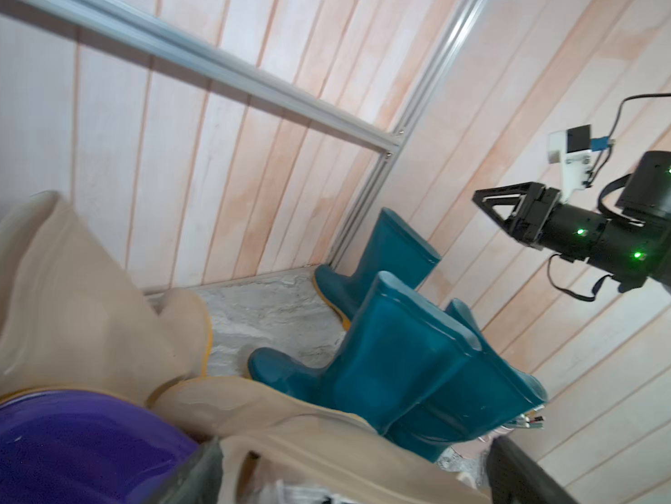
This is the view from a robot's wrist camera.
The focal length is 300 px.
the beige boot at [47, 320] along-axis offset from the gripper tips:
11.2 cm.
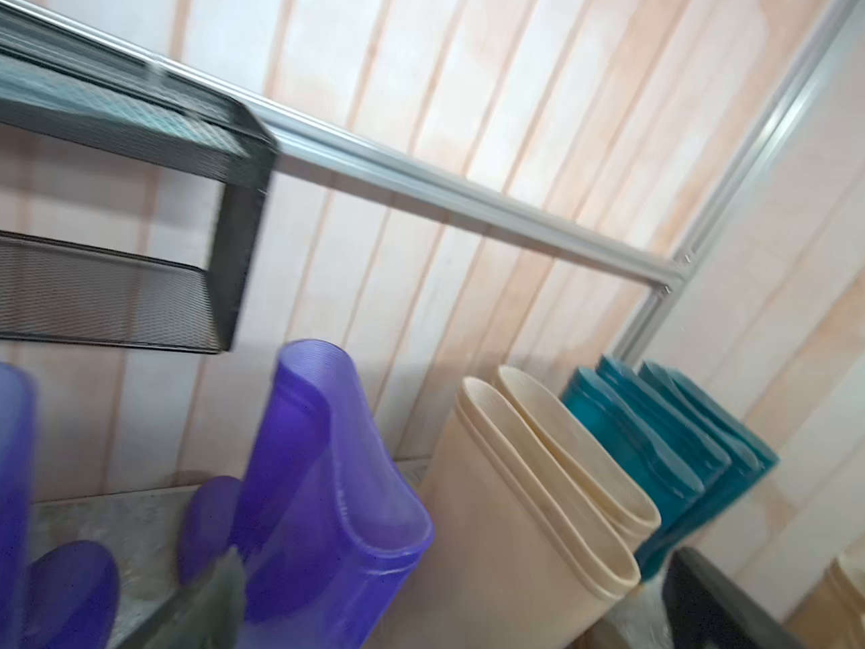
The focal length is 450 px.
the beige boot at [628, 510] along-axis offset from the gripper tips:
16.4 cm.
